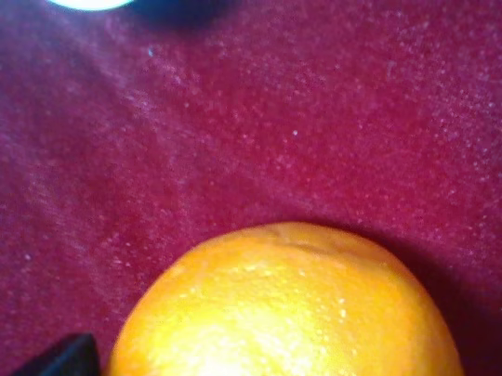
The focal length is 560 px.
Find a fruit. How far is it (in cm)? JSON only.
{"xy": [284, 343], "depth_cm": 9.5}
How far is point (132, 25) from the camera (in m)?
0.122
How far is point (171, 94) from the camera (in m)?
0.128
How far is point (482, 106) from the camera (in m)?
0.129
